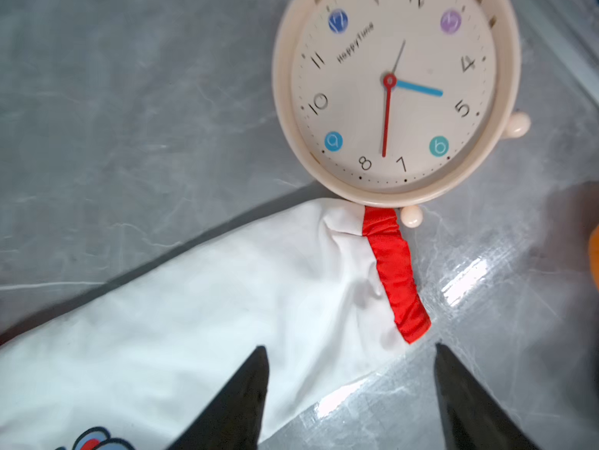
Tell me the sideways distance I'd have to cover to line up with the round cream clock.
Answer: right: 0.028 metres
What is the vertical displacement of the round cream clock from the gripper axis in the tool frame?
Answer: up: 0.079 metres
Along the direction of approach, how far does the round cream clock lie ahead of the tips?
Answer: 0.086 metres
